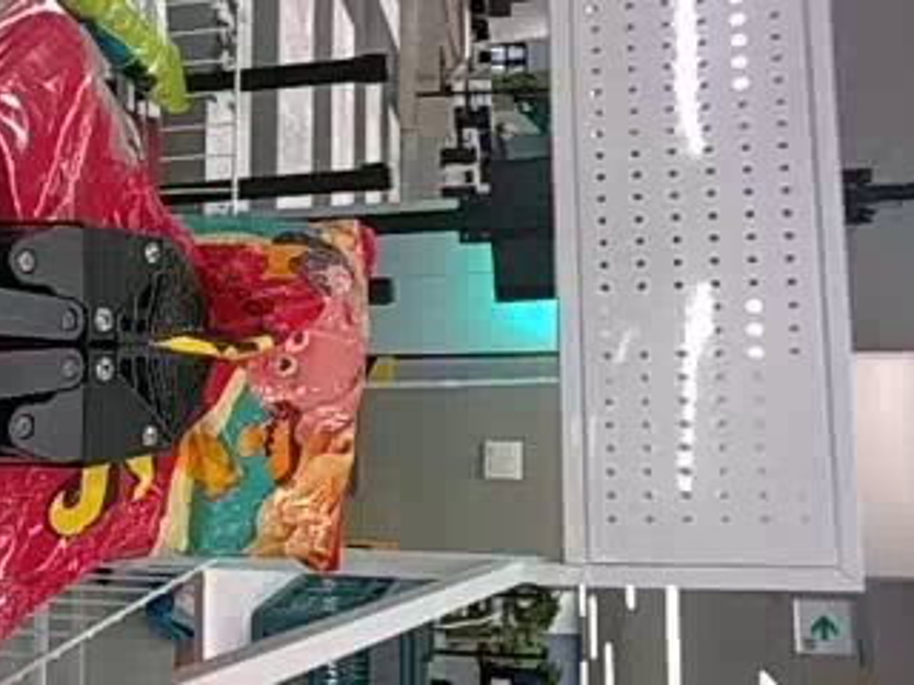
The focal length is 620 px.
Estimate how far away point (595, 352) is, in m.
0.44
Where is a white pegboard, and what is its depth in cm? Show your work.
Position in the image: (721, 429)
Opposite edges: (578, 295), (847, 286)
Size in pixels = √((847 − 578)² + (295 − 286)²) = 269 px
Actual size ≈ 18.0 cm
Distance = focal length × actual size ÷ size in pixels = 620 × 18.0 ÷ 269 = 41.5 cm
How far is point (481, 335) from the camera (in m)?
2.07
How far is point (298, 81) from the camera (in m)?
1.76
